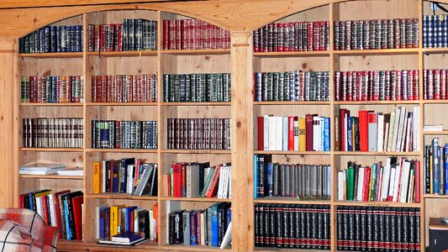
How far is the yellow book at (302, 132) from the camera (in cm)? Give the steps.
Endpoints: (302, 117), (302, 151)
Physical span: about 23.3 cm
Span in the image = 151 - 117 = 34 px
Focal length: about 710 px
Distance from the camera = focal length * physical span / span in the image = 710 * 23.3 / 34 = 486.6 cm
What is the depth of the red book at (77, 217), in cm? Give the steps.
Endpoints: (77, 195), (77, 240)
Physical span: about 33.1 cm
Span in the image = 240 - 195 = 45 px
Distance from the camera = focal length * physical span / span in the image = 710 * 33.1 / 45 = 522.2 cm
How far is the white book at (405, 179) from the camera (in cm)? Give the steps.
Endpoints: (407, 161), (402, 202)
Physical span: about 27.4 cm
Span in the image = sqrt((407 - 402)^2 + (202 - 161)^2) = 41 px
Distance from the camera = focal length * physical span / span in the image = 710 * 27.4 / 41 = 474.5 cm
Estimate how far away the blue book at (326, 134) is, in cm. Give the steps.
Endpoints: (327, 117), (327, 151)
Physical span: about 23.0 cm
Span in the image = 151 - 117 = 34 px
Distance from the camera = focal length * physical span / span in the image = 710 * 23.0 / 34 = 480.3 cm
